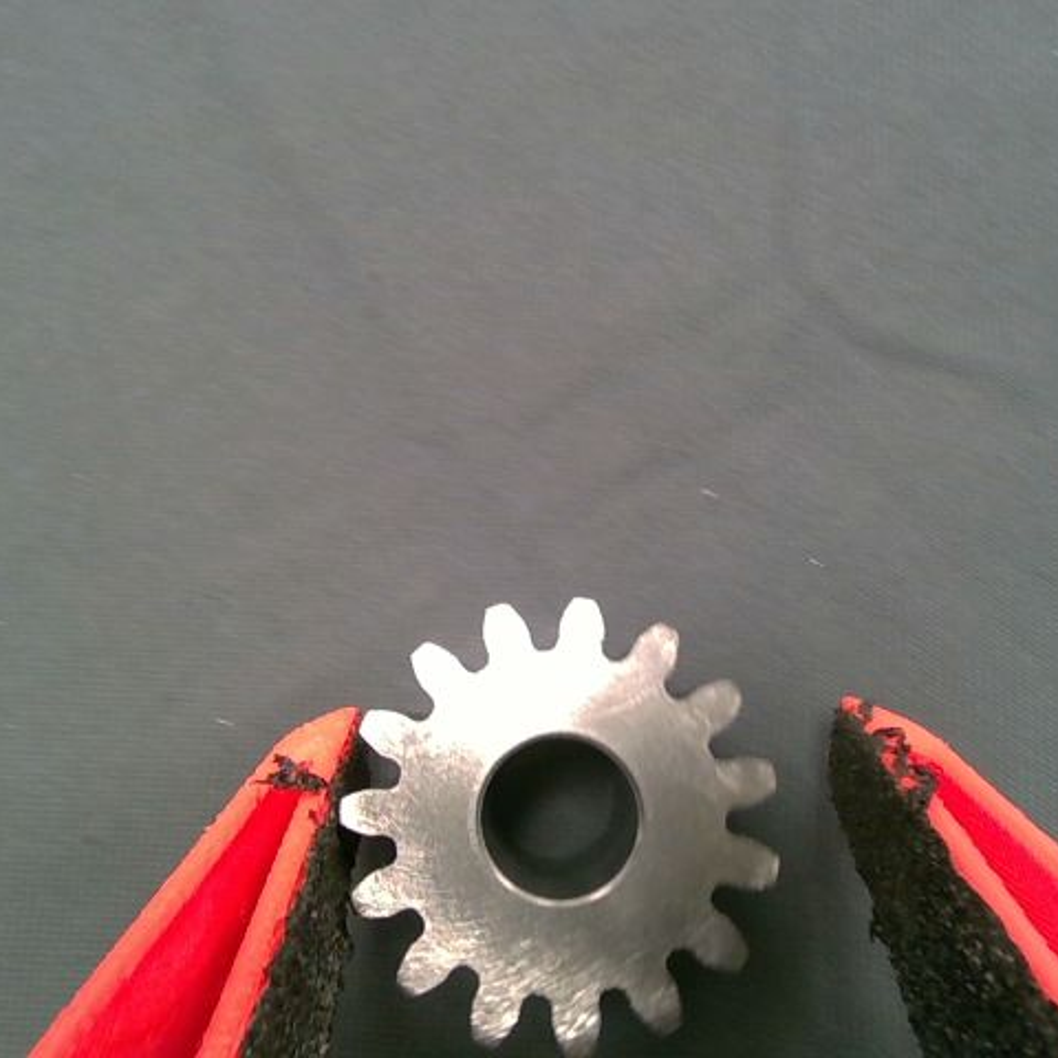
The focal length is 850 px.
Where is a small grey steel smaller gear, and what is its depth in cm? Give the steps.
Position in the image: (567, 948)
Endpoints: (365, 834), (726, 824)
Size in pixels = sqrt((726 - 365)**2 + (834 - 824)**2) = 361 px
Actual size ~ 3.3 cm
Depth = focal length * actual size / size in pixels = 850 * 3.3 / 361 = 7.8 cm
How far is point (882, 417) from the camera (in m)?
0.110
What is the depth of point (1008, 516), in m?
0.108
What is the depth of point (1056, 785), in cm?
10.1
